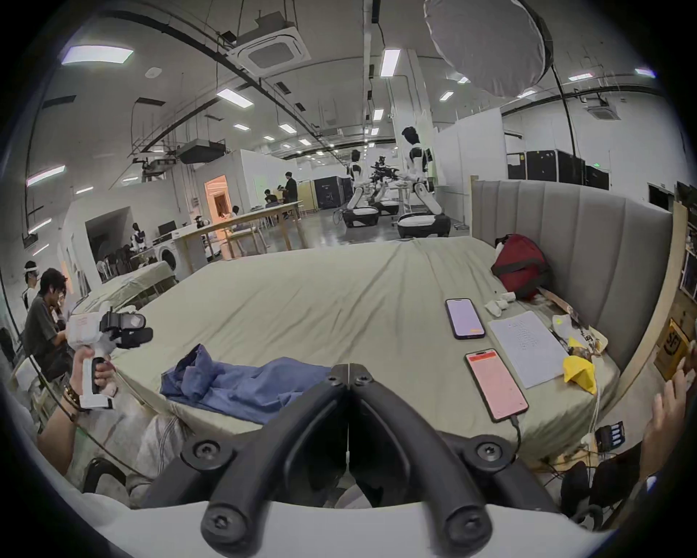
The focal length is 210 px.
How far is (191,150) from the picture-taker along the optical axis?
14.215 ft

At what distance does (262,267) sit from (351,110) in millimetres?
8747

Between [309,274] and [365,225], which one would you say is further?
[365,225]

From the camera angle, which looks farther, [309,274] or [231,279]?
[231,279]

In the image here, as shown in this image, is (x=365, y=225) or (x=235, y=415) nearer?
(x=235, y=415)

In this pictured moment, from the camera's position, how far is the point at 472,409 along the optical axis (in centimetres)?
26.1

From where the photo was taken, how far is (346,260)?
1.007 m

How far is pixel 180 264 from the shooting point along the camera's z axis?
227.8cm

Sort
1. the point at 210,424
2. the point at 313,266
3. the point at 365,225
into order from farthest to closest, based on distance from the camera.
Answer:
the point at 365,225 > the point at 313,266 > the point at 210,424

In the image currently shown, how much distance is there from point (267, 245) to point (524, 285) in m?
4.163

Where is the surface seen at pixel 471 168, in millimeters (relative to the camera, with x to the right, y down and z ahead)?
(1802, -1636, 2400)

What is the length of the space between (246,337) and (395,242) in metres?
0.966

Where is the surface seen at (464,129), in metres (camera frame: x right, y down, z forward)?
(1.715, -2.203, 2.193)

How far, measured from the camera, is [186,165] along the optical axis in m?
5.391

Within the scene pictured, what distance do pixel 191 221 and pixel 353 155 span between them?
6.502m

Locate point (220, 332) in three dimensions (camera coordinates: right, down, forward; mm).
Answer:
(-408, 168, 559)

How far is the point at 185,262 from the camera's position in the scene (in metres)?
2.322

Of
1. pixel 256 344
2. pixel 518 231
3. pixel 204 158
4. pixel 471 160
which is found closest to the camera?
pixel 256 344

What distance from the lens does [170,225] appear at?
5308 millimetres

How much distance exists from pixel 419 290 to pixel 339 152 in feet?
27.965

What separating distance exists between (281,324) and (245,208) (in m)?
7.328

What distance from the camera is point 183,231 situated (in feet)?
7.365

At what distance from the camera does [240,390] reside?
344mm
